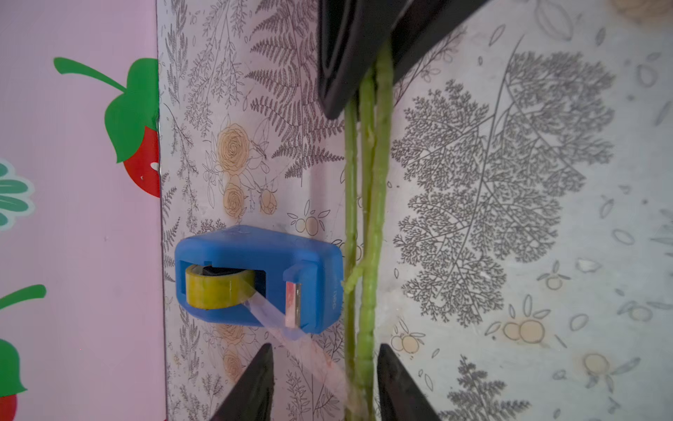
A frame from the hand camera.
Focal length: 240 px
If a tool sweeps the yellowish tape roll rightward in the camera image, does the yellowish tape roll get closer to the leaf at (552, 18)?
yes
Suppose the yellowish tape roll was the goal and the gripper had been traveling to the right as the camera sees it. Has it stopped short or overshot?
overshot
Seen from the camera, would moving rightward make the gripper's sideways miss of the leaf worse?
no
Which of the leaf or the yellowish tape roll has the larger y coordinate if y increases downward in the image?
the yellowish tape roll
